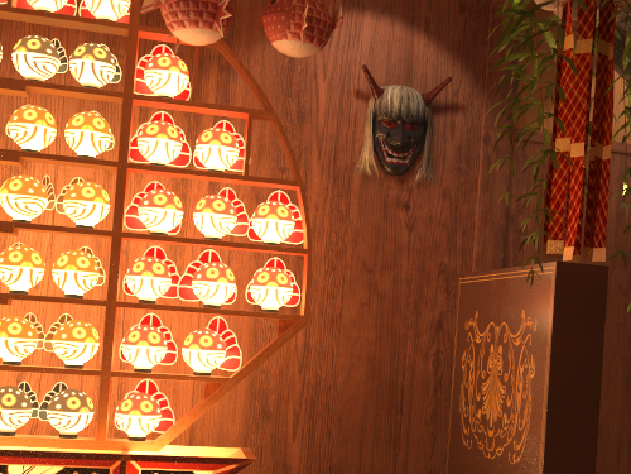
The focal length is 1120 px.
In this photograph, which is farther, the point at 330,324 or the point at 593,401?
the point at 330,324

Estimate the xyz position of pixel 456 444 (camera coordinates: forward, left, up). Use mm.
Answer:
(3446, -433, -647)

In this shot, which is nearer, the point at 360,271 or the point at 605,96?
the point at 605,96

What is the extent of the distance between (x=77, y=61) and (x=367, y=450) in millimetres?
1777

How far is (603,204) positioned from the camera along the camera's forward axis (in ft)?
9.76

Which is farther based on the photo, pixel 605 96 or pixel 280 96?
pixel 280 96

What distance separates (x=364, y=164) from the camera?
444 cm

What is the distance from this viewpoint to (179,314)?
432 cm

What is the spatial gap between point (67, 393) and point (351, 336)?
1.17 m

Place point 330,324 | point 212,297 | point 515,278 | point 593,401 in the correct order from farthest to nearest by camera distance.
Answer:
point 330,324, point 212,297, point 515,278, point 593,401

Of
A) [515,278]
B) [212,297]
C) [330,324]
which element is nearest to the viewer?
[515,278]

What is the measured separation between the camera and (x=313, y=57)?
4467mm

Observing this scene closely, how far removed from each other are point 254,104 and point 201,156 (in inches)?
27.8

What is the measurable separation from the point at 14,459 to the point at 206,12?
1447 mm

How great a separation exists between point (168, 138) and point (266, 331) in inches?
37.6

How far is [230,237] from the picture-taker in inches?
172

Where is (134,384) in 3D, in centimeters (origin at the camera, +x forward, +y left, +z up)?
(429, 66, -55)

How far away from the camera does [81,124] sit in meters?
3.71

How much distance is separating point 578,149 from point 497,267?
157 centimetres

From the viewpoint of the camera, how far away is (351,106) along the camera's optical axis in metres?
4.47

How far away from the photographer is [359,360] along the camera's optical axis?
4.39 metres

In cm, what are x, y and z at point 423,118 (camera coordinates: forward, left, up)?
(442, -42, 47)

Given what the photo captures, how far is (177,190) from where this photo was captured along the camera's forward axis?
4.36 meters
